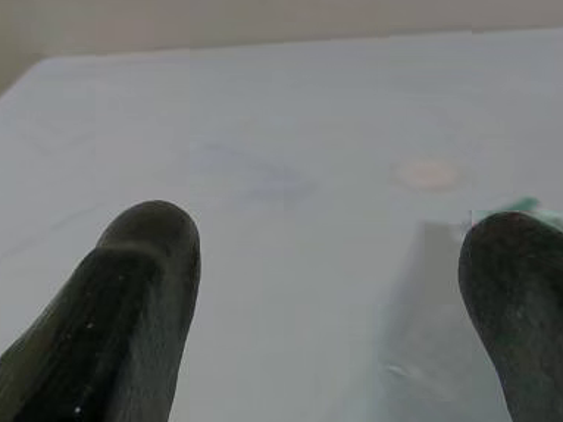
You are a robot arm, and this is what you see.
the spot at pixel (33, 356) vs the spot at pixel (321, 172), which is further away
1: the spot at pixel (321, 172)
2: the spot at pixel (33, 356)
-> 1
the spot at pixel (177, 215) vs the spot at pixel (506, 5), which is further away
1: the spot at pixel (177, 215)
2: the spot at pixel (506, 5)
-> 2
the spot at pixel (422, 415) vs the spot at pixel (168, 171), which is further away
1: the spot at pixel (168, 171)
2: the spot at pixel (422, 415)
-> 1
What depth would a depth sensor at the camera report for the spot at pixel (297, 211)?
1: 4 inches
2: 6 inches
3: 10 inches
4: 15 inches
-> 4
Calculate the distance from the spot at pixel (168, 171) to the spot at pixel (297, 211).
1: 22 inches
2: 5 inches
3: 48 inches
4: 10 inches
-> 2
